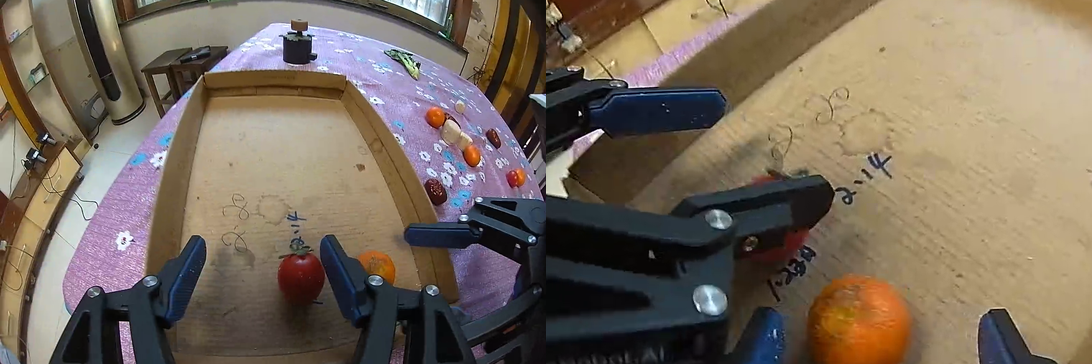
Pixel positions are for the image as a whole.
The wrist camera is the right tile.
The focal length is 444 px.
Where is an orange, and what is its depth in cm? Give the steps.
Position in the image: (860, 338)
Edge pixels: (807, 325), (911, 336)
Apparent size = √((911 - 807)² + (336 - 325)²) = 105 px
Physical size ≈ 3.1 cm
Distance from the camera = focal length · physical size / apparent size = 444 · 3.1 / 105 = 13.1 cm
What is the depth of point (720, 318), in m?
0.079
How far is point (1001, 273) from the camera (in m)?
0.155
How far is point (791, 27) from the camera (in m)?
0.221
